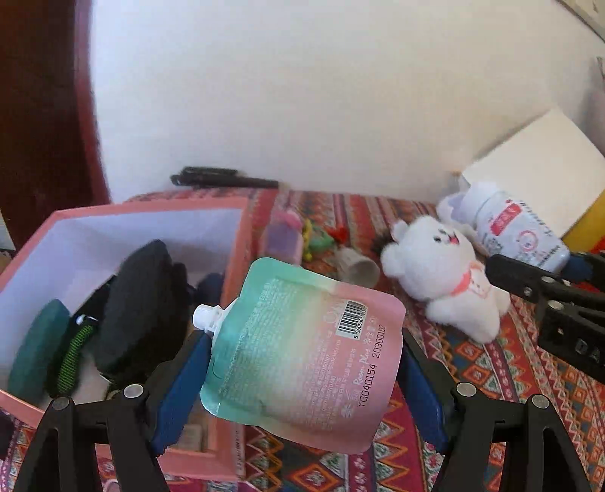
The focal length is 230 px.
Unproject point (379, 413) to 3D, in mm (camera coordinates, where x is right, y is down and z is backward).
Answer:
(30, 60, -73)

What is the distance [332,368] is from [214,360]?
4.8 centimetres

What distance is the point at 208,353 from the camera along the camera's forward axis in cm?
9.1

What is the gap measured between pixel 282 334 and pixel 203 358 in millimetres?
36

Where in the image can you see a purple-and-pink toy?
[283, 236]

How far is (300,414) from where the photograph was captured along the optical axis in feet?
0.249

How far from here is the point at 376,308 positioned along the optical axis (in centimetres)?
9.6

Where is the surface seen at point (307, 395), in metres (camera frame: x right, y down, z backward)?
(0.002, 0.052, -0.078)

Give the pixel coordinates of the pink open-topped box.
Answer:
(230, 242)

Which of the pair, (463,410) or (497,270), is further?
(497,270)

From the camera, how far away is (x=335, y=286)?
103 millimetres

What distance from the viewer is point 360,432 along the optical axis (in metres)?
0.071

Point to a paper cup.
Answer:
(357, 267)

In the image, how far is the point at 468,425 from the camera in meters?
0.043

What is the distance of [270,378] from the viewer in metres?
0.082

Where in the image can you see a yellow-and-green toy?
(315, 242)

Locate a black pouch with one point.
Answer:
(140, 306)

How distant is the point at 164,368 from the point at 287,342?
0.050 meters

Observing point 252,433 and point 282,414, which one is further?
point 252,433

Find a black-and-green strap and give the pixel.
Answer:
(72,355)

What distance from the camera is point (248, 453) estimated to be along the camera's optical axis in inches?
6.91

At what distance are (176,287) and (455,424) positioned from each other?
26.1 centimetres

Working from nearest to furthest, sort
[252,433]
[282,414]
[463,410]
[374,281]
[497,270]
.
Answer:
[463,410]
[282,414]
[497,270]
[252,433]
[374,281]
